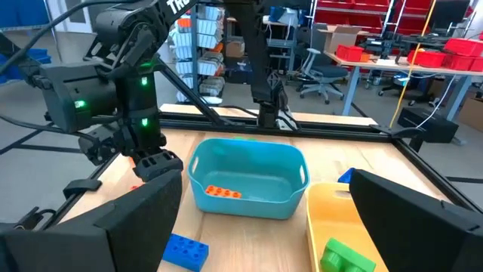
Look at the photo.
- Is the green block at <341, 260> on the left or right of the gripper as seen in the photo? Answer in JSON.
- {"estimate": "right"}
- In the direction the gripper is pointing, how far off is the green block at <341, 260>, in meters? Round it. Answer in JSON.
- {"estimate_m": 0.15}
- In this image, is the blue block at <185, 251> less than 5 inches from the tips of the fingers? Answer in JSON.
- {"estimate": false}
